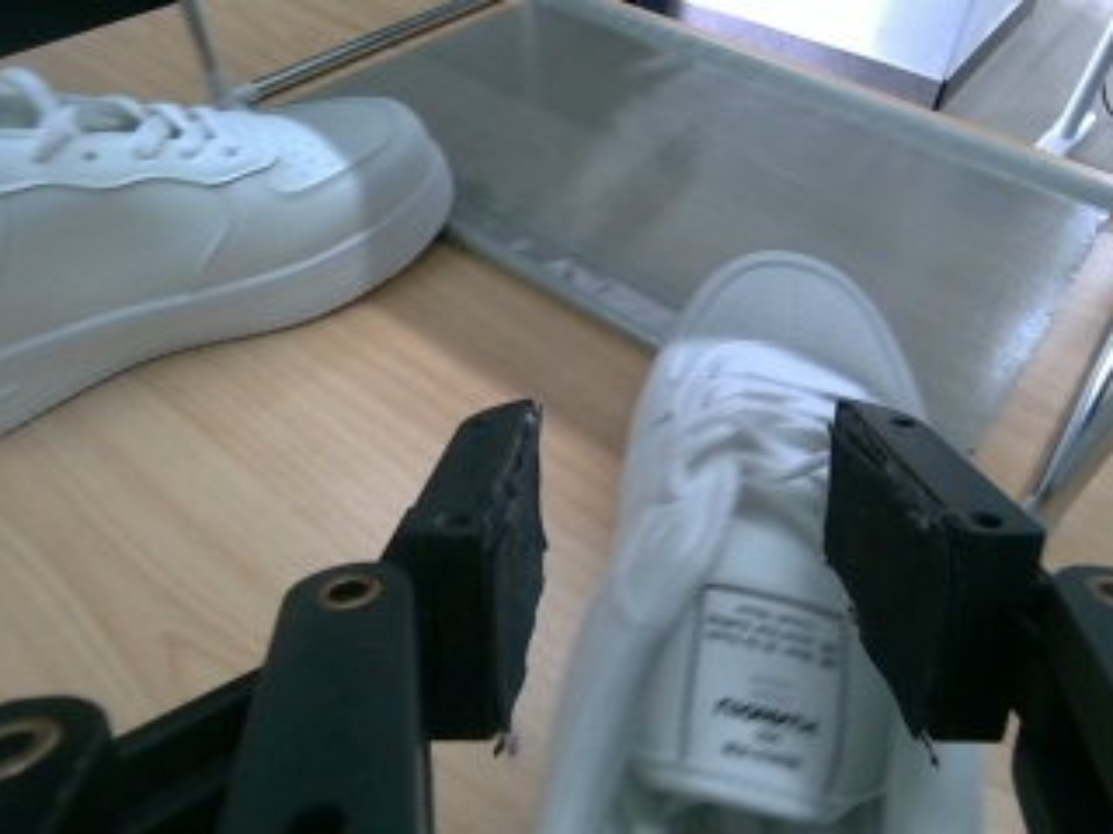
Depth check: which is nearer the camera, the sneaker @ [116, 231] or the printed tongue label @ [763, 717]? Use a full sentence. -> From the camera's viewpoint, the closer of the sneaker @ [116, 231] and the printed tongue label @ [763, 717] is the printed tongue label.
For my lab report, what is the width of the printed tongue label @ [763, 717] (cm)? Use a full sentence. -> The estimated width of the printed tongue label @ [763, 717] is 3.1 centimetres.
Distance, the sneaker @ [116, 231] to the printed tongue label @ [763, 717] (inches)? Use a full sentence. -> The distance separating the sneaker @ [116, 231] and the printed tongue label @ [763, 717] is roughly 10.7 inches.
